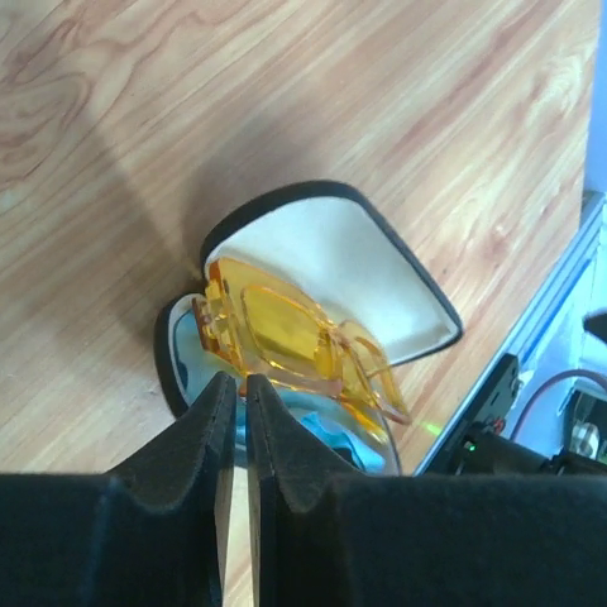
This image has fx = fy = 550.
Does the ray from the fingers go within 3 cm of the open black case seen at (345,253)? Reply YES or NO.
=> NO
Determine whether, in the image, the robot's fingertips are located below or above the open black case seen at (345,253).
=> below
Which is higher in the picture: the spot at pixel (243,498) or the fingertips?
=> the fingertips
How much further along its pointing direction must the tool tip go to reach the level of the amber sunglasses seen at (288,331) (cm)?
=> 3.8
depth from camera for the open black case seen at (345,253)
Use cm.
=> 20.7
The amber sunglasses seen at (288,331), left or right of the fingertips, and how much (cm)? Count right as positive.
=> 1.7
